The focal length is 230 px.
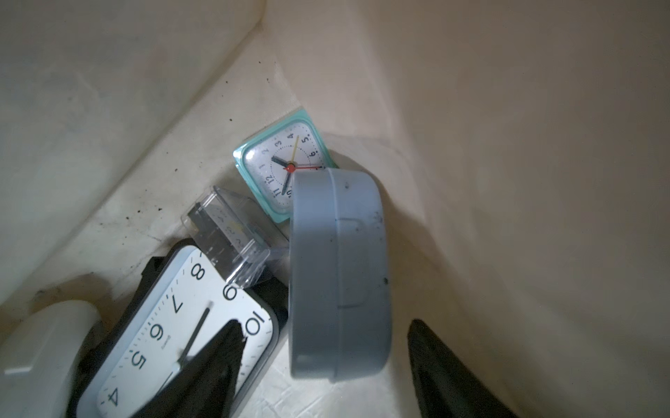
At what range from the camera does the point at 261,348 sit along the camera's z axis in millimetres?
158

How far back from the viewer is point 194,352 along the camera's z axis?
163mm

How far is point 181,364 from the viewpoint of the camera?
6.45 inches

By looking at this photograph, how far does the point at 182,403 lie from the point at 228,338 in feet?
0.08

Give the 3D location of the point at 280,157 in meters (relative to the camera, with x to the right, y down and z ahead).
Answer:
(-0.033, -0.031, 0.163)

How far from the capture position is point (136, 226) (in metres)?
0.18

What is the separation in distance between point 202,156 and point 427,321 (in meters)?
0.19

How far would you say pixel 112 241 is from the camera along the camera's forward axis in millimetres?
182

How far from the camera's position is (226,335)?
83 millimetres

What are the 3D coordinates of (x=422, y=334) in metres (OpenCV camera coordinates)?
(0.034, 0.044, 0.084)

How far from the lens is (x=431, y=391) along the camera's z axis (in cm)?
8.0

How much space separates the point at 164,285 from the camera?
0.17 m

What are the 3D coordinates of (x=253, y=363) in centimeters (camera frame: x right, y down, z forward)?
(-5.0, 9.9, 15.7)

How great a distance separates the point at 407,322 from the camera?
0.16m
